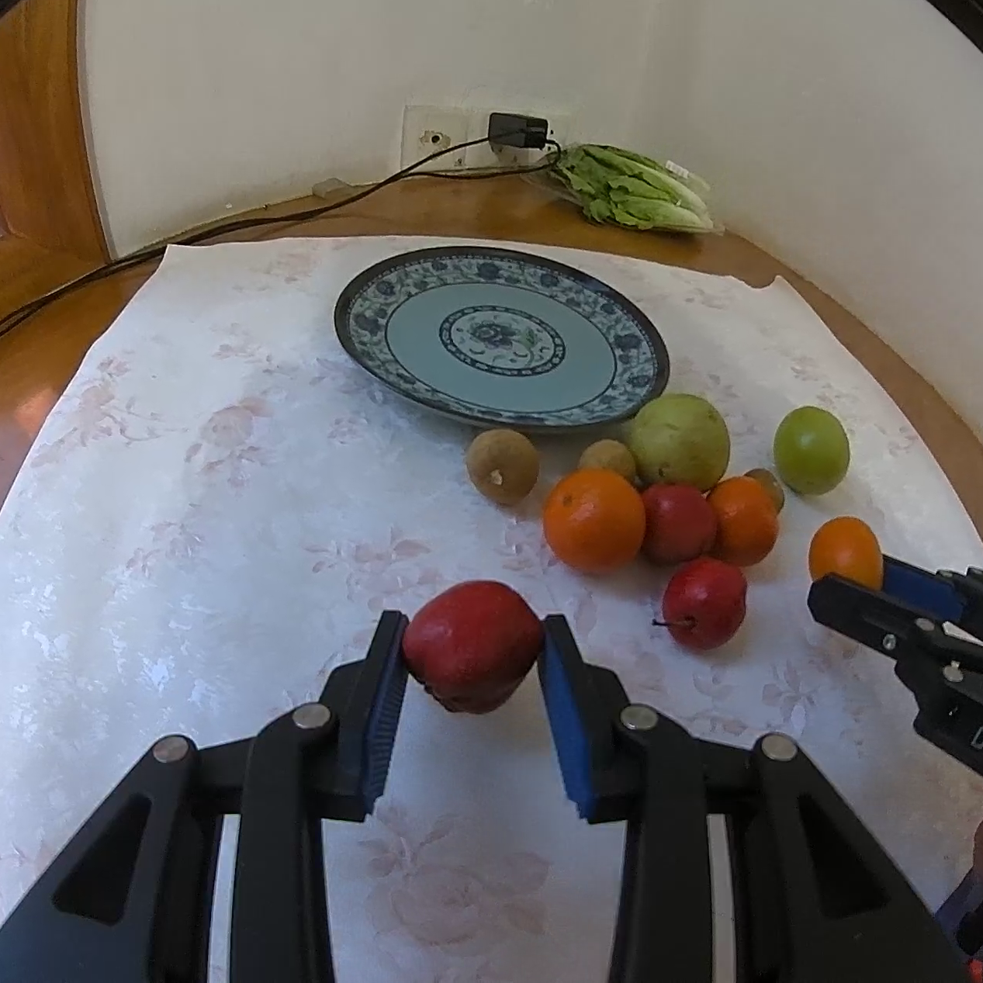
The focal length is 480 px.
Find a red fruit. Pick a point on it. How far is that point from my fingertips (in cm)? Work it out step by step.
Where the fingertips would meet: pixel (466, 631), depth ≈ 13.1 cm
Red fruit: pixel (478, 638), depth ≈ 10.1 cm
Forward = object depth − fingertip depth = 10.1 − 13.1 = -3.0 cm
Right of the fingertips ≈ 0.3 cm
Down from the fingertips ≈ -0.6 cm
Straight-line distance = √(forward² + right² + down²) = √((-3.0)² + 0.3² + (-0.6)²) = 3.1 cm
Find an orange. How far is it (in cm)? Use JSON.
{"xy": [594, 511], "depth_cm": 14.7}
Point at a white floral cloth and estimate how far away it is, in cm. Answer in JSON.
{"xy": [219, 508], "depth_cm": 16.5}
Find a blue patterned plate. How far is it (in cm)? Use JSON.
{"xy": [490, 337], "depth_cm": 24.2}
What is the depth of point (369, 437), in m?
0.194
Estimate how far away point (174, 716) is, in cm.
11.7
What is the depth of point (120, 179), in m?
0.260
